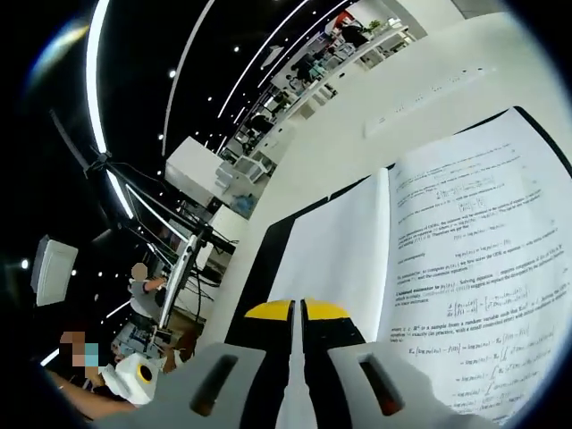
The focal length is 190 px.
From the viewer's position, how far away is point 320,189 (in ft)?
1.065

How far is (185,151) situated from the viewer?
3878 mm

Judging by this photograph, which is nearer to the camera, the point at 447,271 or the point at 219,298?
the point at 447,271

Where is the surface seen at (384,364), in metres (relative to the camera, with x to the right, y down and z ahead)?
(0.031, 0.049, 0.044)

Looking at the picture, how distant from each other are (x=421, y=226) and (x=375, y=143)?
0.189 meters

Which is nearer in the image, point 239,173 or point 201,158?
point 239,173

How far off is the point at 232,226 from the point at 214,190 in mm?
2544

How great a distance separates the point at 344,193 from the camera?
0.836 ft

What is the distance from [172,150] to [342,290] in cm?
508.5

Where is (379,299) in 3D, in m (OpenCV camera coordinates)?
(0.062, 0.059, 0.118)

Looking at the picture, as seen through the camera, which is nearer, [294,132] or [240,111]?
[294,132]

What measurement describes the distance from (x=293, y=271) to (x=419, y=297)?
17.2cm

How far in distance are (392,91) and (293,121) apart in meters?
2.287

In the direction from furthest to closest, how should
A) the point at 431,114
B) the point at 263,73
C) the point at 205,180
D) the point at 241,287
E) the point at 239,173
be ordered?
1. the point at 263,73
2. the point at 205,180
3. the point at 239,173
4. the point at 241,287
5. the point at 431,114

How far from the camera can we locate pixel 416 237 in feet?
0.391

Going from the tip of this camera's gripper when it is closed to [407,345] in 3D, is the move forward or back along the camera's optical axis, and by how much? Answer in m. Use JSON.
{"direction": "back", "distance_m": 0.046}

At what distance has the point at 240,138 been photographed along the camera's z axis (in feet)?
15.838

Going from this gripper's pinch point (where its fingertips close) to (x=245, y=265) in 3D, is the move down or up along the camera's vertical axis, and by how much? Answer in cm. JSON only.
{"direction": "down", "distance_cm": 4.6}

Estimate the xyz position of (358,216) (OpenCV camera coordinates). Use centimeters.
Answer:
(6.9, -0.2, 19.2)

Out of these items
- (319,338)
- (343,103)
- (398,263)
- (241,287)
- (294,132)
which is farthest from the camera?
(294,132)

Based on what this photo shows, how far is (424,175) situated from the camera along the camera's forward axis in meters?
0.137

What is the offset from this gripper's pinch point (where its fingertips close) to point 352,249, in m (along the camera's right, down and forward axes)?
(0.052, -0.032, 0.048)

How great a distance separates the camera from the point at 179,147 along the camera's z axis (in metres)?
3.836

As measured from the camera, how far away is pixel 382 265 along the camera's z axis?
133 mm

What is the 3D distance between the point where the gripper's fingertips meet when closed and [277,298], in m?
0.122

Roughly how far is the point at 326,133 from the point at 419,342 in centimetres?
52.4

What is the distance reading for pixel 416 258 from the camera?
110 millimetres
